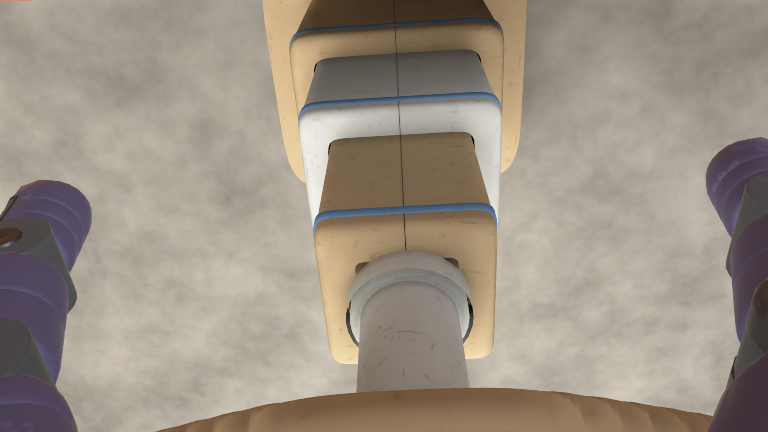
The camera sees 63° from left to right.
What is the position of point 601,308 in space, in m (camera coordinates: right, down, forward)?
(0.632, 0.269, 1.827)

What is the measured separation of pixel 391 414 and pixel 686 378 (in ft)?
6.235

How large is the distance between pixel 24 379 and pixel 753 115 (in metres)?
1.735

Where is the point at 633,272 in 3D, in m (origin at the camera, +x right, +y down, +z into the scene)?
(0.698, 0.158, 1.760)

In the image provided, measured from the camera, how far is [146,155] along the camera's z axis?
1.581 m

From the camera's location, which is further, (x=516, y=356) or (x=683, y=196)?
(x=516, y=356)

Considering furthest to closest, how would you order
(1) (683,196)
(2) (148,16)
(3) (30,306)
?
(1) (683,196) → (2) (148,16) → (3) (30,306)

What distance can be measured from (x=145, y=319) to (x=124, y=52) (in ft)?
2.636

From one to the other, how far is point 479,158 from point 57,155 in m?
1.229

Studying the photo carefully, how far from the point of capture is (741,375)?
3.05 inches

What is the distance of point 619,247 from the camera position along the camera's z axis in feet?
5.632

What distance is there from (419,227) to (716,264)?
1450mm

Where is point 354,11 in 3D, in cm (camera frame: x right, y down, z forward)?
(-5.0, -34.4, 105.7)

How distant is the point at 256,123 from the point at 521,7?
68.7 centimetres

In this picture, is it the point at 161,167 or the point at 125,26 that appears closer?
the point at 125,26

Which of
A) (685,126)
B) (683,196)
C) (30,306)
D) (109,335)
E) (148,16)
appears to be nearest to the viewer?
(30,306)

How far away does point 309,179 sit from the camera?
81.8cm

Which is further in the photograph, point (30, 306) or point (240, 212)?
point (240, 212)

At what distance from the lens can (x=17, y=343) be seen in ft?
0.287

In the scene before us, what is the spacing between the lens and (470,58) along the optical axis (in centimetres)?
92.1

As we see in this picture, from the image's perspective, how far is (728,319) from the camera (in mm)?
1845

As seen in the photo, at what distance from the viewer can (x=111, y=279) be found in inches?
70.16

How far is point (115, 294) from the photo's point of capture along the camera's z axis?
71.25 inches
